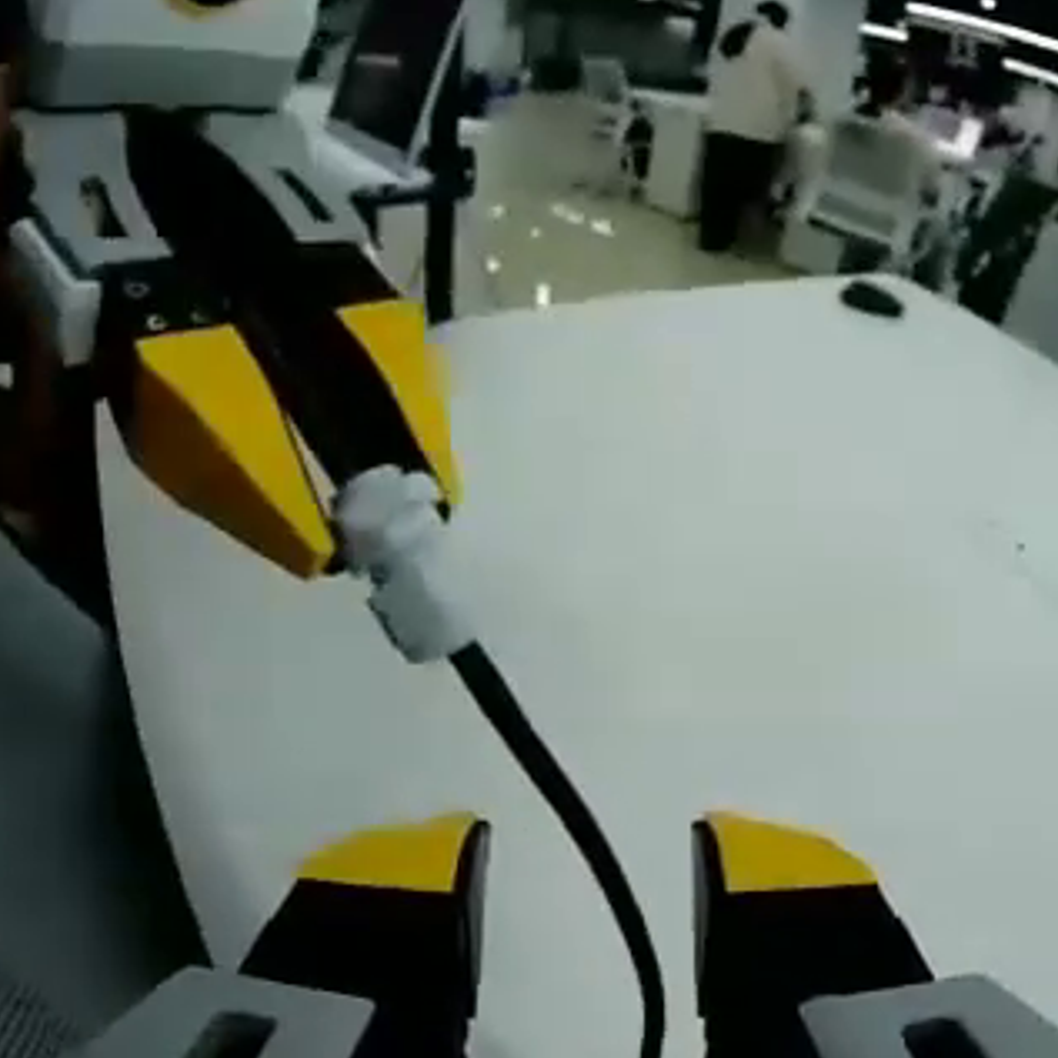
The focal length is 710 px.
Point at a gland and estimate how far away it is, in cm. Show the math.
Location: (398, 572)
Endpoints: (375, 468), (428, 662)
Size in the image = sqrt((428 - 375)**2 + (662 - 468)**2) = 201 px
Real size ~ 3.4 cm
Distance = focal length * real size / size in the image = 710 * 3.4 / 201 = 12.0 cm
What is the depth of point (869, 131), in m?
2.51
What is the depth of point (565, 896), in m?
0.26
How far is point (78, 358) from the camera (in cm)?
11.5
